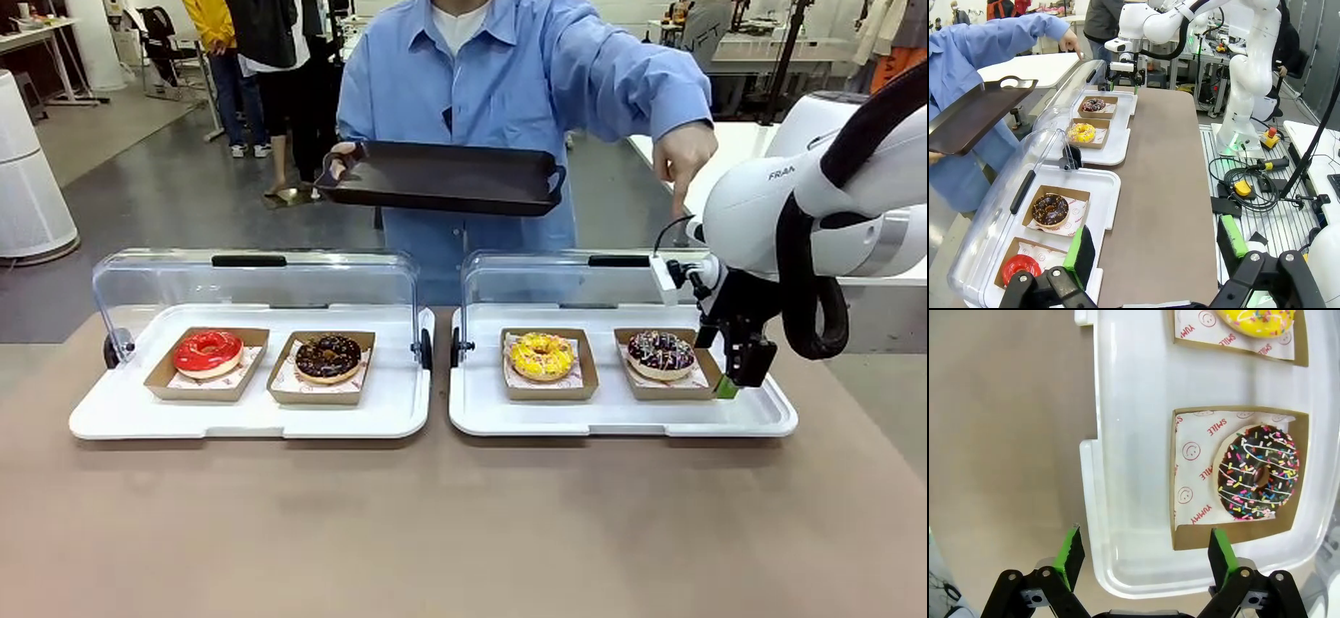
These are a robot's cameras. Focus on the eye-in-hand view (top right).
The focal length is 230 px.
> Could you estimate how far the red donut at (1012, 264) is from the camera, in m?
0.407 m
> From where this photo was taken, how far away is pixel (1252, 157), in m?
0.931 m
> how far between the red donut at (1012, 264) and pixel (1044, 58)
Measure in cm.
148.3 cm
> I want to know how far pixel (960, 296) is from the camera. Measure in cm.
26.4 cm
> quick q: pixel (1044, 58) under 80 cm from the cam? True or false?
false
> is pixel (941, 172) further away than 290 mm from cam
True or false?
true
